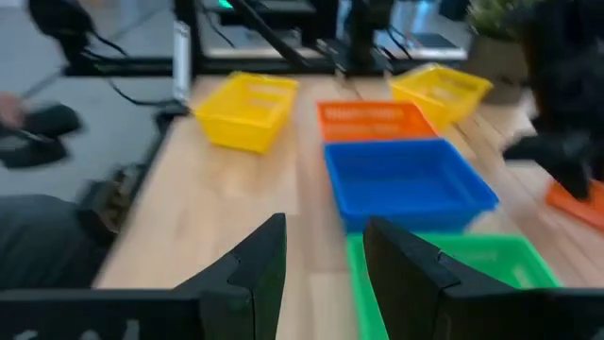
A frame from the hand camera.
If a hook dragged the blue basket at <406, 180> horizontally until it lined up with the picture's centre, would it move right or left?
left
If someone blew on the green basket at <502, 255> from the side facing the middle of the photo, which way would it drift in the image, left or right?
right
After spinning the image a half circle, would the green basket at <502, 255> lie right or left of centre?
left
